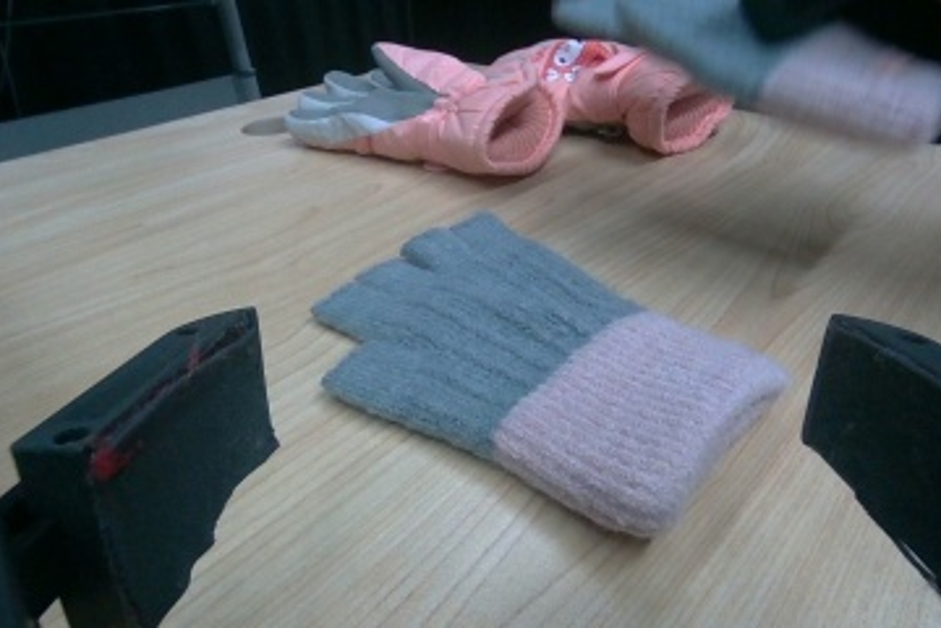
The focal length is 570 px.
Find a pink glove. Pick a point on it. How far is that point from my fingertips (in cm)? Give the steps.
Where the fingertips would meet: at (531, 352), depth ≈ 11.4 cm
Pink glove: at (615, 85), depth ≈ 35.8 cm
Ahead = object depth - fingertip depth = 35.8 - 11.4 = 24.4 cm
Right of the fingertips ≈ 7.4 cm
Down from the fingertips ≈ -15.3 cm
Straight-line distance = sqrt(ahead^2 + right^2 + down^2) = sqrt(24.4^2 + 7.4^2 + (-15.3)^2) = 29.7 cm
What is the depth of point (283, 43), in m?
1.54
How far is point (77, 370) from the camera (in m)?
0.21
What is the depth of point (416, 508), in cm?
15.3
